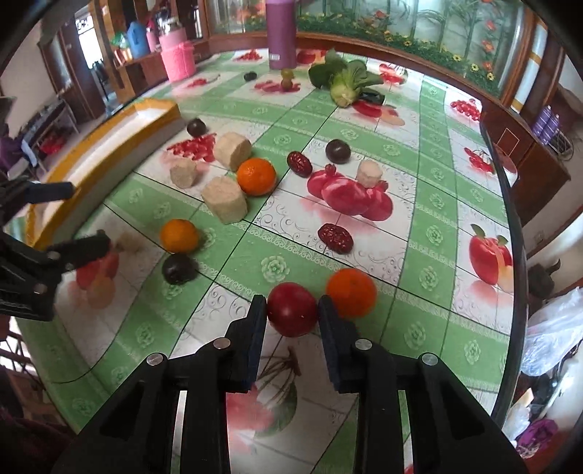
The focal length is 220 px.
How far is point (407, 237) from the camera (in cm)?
18.6
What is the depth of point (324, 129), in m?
0.263
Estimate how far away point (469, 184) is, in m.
0.223
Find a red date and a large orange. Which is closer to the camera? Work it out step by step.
Red date: pixel (337, 237), depth ≈ 17.0 cm
Large orange: pixel (351, 288), depth ≈ 14.0 cm
Compare the depths: 14.0 < 17.0
Answer: large orange
